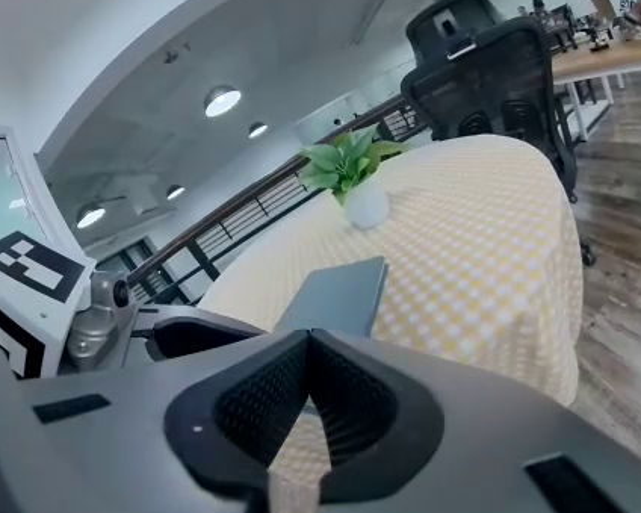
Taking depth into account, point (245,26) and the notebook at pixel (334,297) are 392 cm apart.
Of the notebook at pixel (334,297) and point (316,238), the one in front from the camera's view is the notebook at pixel (334,297).
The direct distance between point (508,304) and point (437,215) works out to 21 cm.
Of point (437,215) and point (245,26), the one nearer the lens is point (437,215).
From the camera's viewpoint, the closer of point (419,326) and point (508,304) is point (508,304).
